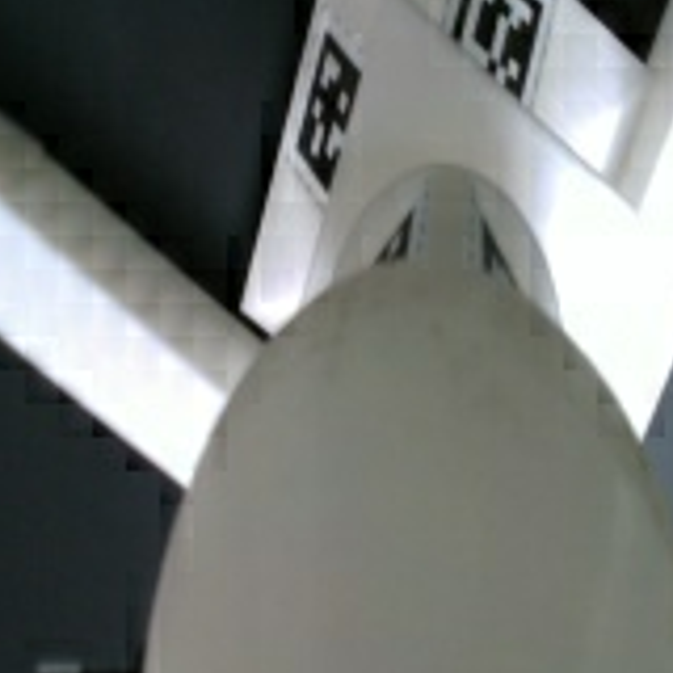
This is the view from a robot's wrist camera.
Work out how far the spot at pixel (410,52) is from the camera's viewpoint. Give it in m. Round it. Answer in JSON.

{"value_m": 0.13}

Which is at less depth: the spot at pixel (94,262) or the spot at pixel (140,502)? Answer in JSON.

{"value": "spot at pixel (94,262)"}

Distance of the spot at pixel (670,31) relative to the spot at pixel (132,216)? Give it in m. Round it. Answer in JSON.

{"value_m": 0.15}

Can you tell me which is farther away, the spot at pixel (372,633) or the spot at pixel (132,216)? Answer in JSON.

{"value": "spot at pixel (132,216)"}

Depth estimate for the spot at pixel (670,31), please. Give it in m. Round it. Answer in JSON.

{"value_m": 0.17}

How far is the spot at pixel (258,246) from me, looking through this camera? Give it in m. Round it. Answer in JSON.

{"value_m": 0.19}

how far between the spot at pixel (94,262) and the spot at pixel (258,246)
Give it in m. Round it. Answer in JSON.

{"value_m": 0.04}

